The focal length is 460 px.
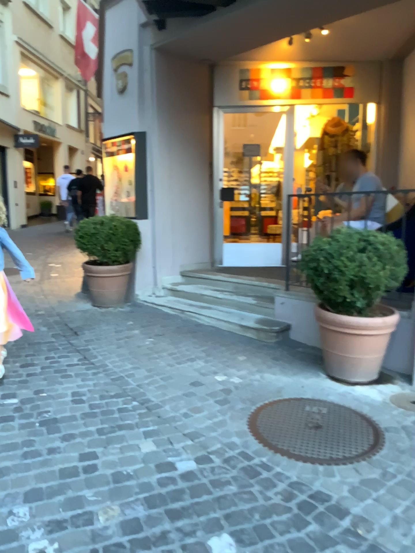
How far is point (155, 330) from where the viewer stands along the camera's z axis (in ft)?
13.8

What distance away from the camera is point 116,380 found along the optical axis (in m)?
3.06

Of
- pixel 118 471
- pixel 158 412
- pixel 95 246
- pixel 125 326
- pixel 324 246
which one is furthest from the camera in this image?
pixel 95 246

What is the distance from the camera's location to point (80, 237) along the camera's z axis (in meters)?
4.80

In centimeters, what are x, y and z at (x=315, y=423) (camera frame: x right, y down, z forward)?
(61, 85, 254)

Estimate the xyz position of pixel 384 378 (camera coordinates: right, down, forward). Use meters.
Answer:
(1.25, 0.76, 3.20)

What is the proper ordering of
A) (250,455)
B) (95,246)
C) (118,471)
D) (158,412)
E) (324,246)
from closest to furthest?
(118,471)
(250,455)
(158,412)
(324,246)
(95,246)

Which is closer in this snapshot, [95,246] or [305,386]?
[305,386]

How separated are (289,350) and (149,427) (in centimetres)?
163

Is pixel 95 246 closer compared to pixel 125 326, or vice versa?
pixel 125 326

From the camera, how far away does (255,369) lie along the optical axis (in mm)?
3316

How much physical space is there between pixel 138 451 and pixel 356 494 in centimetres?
101

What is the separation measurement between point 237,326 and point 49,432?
2.20 meters

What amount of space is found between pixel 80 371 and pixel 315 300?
172 cm

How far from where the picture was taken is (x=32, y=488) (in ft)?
6.28

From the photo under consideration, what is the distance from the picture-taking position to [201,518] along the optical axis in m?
1.76

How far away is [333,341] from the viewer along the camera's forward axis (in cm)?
307

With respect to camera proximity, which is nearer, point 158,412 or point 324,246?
point 158,412

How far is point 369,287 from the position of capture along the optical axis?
115 inches

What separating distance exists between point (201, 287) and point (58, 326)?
1540mm

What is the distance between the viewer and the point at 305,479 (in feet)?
6.67

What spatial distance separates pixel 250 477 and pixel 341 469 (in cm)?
44

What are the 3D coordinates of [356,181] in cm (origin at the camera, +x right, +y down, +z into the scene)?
(155, -92, 470)
